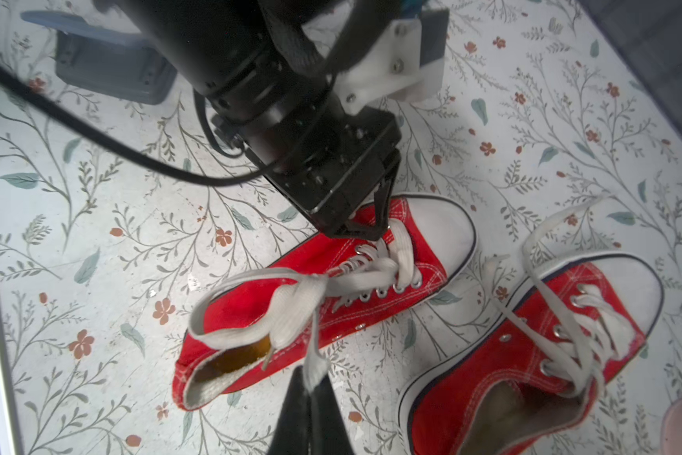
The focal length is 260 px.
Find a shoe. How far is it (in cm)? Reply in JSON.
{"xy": [352, 282], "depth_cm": 16.8}
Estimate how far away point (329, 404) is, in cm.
7.4
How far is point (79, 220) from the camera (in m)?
0.230
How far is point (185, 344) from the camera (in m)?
0.152
